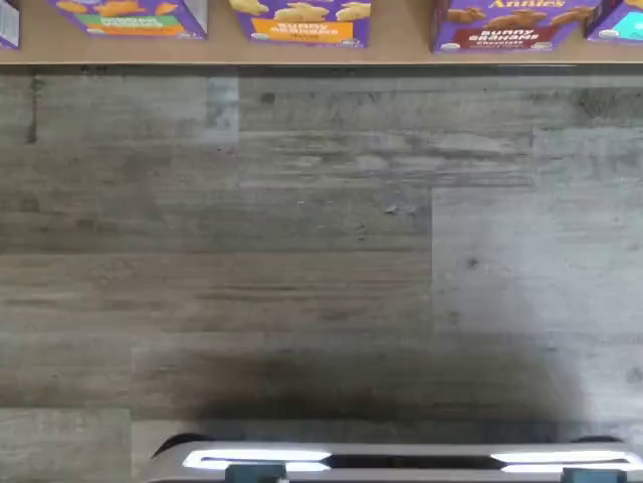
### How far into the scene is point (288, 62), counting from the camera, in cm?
71.1 cm

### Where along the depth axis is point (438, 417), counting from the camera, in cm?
77.5 cm

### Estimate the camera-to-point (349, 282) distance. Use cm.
77.6 cm

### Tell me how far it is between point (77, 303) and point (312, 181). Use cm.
34.3 cm

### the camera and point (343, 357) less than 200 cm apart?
Yes

